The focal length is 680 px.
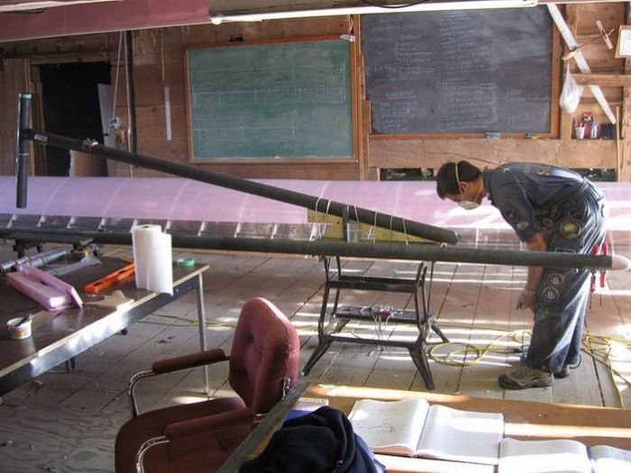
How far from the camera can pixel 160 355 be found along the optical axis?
13.9 ft

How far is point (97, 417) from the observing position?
3436 millimetres

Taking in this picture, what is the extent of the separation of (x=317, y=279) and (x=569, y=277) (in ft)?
8.70

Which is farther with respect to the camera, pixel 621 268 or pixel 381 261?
pixel 381 261

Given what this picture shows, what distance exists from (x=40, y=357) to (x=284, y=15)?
152 cm

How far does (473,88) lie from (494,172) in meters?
3.36

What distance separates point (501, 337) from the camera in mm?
4457

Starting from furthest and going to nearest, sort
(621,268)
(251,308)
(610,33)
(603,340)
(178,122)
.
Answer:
(178,122) → (610,33) → (603,340) → (251,308) → (621,268)

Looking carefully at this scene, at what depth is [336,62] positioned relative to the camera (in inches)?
281

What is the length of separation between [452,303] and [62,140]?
11.7ft

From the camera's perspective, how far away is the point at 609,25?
251 inches

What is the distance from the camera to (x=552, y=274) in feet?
11.9

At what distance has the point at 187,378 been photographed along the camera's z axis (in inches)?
153

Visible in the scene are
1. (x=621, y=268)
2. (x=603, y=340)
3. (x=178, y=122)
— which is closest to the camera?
(x=621, y=268)

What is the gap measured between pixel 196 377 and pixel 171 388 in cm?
18

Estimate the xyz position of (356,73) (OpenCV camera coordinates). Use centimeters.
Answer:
(42, -169, 707)

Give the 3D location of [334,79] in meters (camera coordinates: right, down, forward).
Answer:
(0.20, -1.65, 7.18)

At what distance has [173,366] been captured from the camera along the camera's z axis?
2.49m

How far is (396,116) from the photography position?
23.4 ft

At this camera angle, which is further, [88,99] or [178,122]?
[88,99]

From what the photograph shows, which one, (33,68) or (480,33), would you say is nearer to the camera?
(480,33)

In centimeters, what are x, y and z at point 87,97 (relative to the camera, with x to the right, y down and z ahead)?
(-331, -202, 993)

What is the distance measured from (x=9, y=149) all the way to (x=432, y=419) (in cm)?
831
